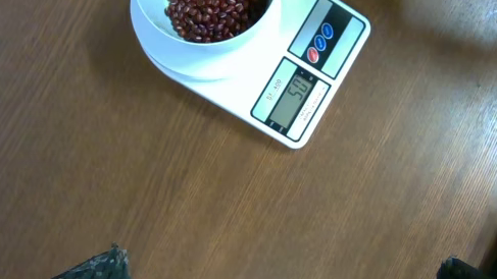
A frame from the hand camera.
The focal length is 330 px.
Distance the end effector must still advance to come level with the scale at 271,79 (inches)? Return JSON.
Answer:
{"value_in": 10.0}
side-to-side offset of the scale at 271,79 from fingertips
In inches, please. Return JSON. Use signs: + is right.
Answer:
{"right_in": -0.6}
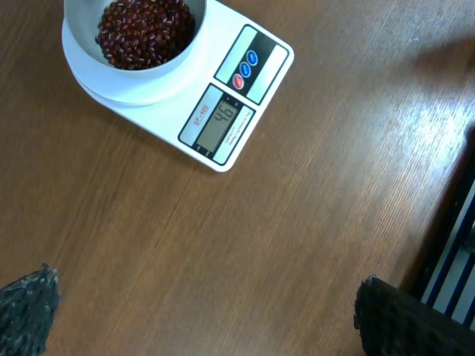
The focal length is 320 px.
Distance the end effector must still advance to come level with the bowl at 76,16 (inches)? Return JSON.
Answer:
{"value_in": 9.6}
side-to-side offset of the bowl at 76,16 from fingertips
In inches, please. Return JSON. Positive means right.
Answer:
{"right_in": -4.7}
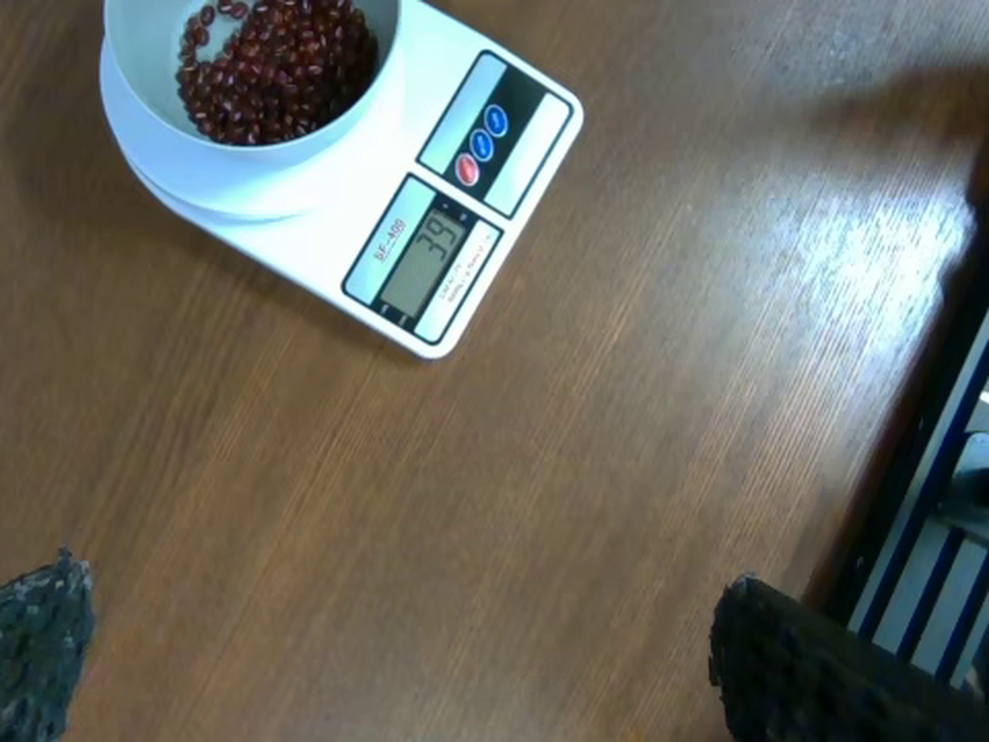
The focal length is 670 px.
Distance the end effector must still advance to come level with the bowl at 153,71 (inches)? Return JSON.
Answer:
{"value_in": 10.0}
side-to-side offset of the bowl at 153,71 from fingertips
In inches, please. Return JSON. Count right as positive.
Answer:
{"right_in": -4.6}
